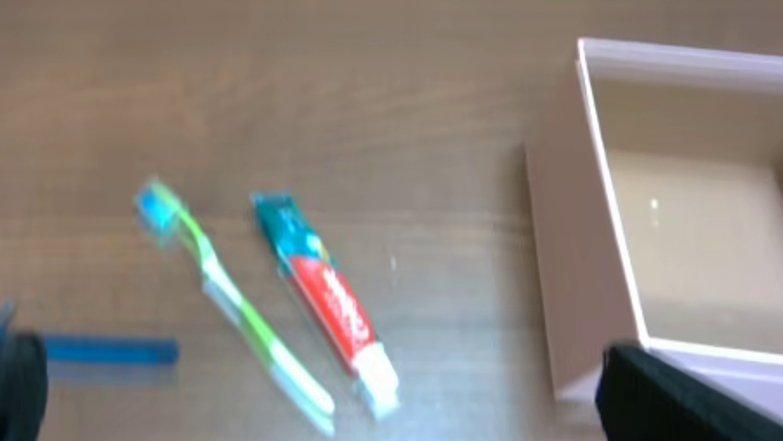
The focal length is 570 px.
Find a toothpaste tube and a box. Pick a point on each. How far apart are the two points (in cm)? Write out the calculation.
Toothpaste tube: at (308, 266), depth ~ 34.2 cm
Box: at (704, 150), depth ~ 40.1 cm
Difference in the image plane ~ 29.1 cm
Depth difference = 40.1 - 34.2 = 5.9 cm
Straight-line distance = sqrt(difference in the image plane**2 + depth difference**2) = sqrt(29.1**2 + 5.9**2) = 29.7 cm
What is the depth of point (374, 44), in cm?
47.7
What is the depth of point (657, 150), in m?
0.405
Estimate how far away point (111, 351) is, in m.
0.325
